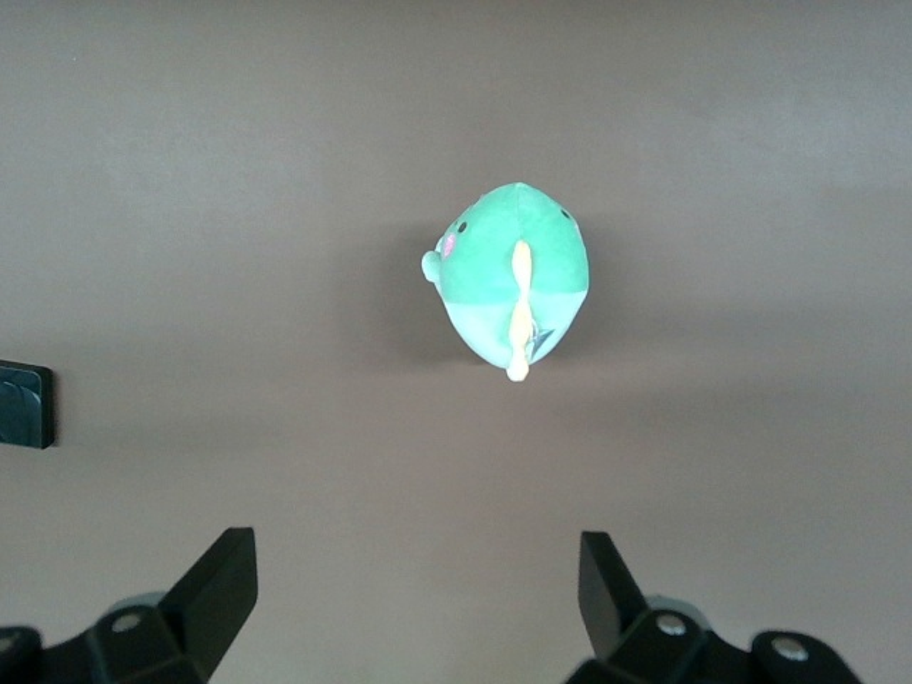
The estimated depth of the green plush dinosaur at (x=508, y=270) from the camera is 34.7 centimetres.
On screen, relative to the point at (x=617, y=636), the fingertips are higher.
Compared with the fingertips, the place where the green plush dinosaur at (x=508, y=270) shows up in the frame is higher.
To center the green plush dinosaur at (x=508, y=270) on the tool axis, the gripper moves 4.3 centimetres right and 8.4 centimetres up.
